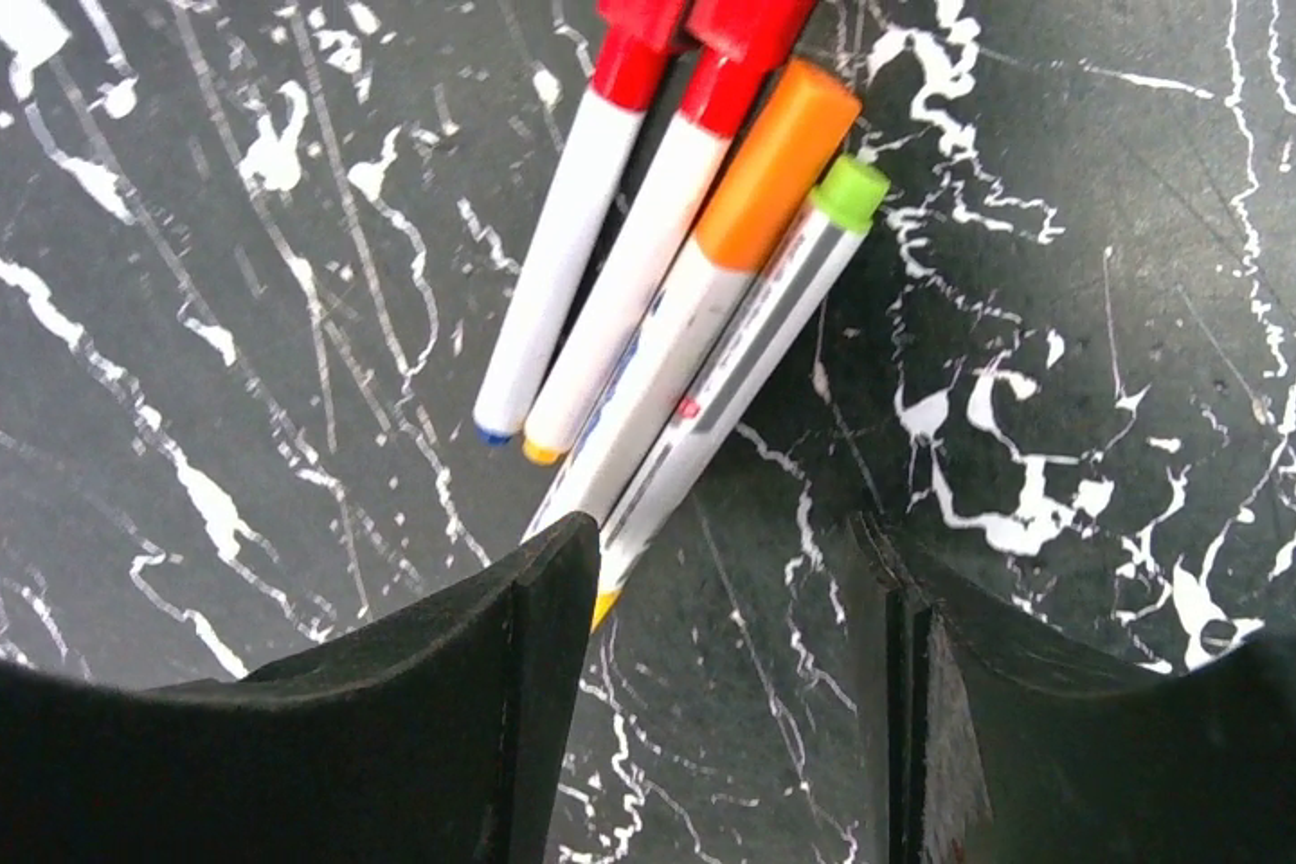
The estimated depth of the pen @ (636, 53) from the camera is 10.8 cm.
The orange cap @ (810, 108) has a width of 1.1 cm.
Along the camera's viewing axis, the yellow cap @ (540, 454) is 15.1 cm out.
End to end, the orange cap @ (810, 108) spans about 3.1 cm.
